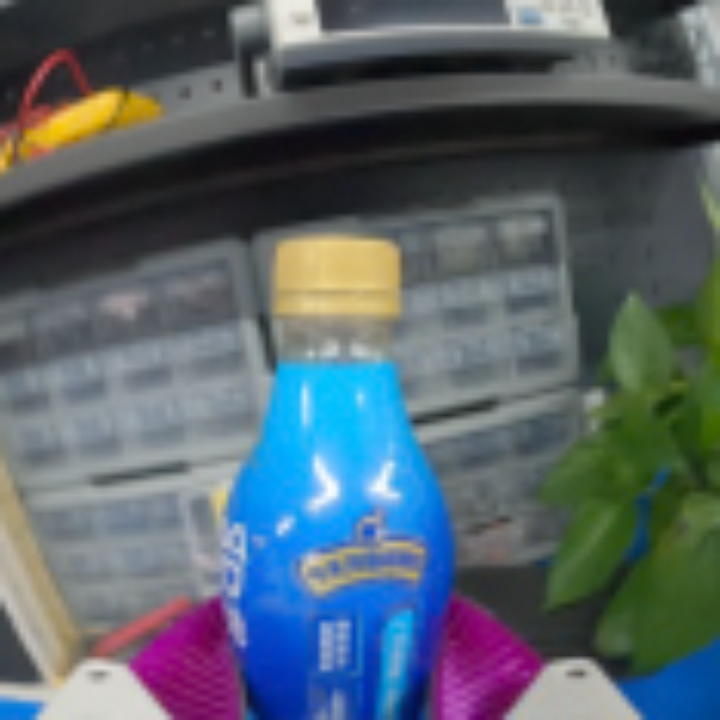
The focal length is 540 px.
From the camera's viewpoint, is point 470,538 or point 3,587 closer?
point 3,587

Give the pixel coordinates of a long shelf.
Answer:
(9, 212)

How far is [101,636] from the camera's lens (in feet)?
1.54

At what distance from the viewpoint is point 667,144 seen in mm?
616

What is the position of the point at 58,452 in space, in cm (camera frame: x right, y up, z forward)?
(-28.1, -8.6, 44.1)

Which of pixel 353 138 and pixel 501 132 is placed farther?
pixel 501 132

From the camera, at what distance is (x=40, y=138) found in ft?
1.03

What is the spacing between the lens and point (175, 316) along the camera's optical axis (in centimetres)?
43.2

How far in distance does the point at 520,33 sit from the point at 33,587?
0.59 m

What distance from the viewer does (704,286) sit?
34.4 centimetres

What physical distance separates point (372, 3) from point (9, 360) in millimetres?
417

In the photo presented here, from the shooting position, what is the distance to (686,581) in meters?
0.26

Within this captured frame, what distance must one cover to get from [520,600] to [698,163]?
2.179ft

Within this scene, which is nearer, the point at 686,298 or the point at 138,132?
the point at 138,132

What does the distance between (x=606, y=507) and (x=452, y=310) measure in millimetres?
213

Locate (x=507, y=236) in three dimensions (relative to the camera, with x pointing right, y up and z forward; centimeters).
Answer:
(13.3, 11.0, 46.0)

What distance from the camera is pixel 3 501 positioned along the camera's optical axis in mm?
399

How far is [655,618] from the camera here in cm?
27.1

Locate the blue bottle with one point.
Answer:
(347,550)
